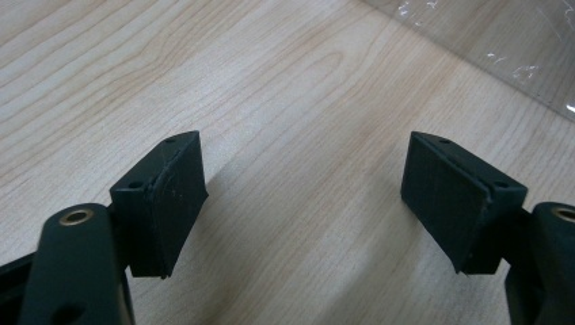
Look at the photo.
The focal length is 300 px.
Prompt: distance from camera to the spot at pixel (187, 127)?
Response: about 11.6 cm

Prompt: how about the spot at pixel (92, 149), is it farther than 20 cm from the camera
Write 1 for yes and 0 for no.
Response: 0

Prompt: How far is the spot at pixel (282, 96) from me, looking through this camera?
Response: about 12.3 cm

